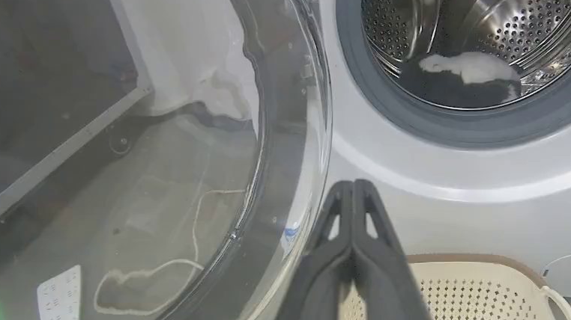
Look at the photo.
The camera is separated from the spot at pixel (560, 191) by 42.5 cm.
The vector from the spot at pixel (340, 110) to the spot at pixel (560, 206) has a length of 33.1 cm.
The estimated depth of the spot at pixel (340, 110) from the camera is 48.9 cm.
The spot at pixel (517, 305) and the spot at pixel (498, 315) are 4.8 cm apart.
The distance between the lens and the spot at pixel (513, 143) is 43.2 cm.
